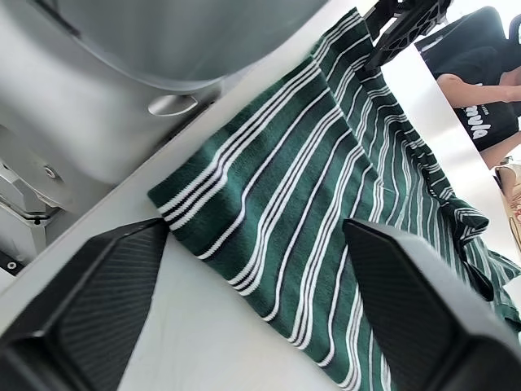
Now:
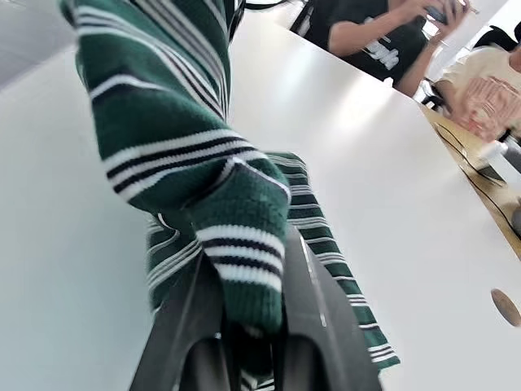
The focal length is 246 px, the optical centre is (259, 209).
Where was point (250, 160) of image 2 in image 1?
moved
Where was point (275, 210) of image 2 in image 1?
moved
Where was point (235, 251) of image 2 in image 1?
moved
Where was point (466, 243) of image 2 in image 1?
out of view
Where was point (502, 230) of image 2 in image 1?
out of view
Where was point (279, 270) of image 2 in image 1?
moved
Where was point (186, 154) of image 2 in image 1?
moved
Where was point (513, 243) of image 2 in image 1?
out of view
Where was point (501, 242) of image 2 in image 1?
out of view
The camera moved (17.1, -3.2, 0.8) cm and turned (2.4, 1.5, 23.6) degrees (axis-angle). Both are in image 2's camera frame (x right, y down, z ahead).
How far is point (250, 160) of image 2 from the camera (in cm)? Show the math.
Match in image 1: it moved, so can't triangulate
Depth by eye ≈ 6.5 cm
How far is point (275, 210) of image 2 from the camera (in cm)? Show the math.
Match in image 1: it moved, so can't triangulate
Depth by eye ≈ 6.3 cm
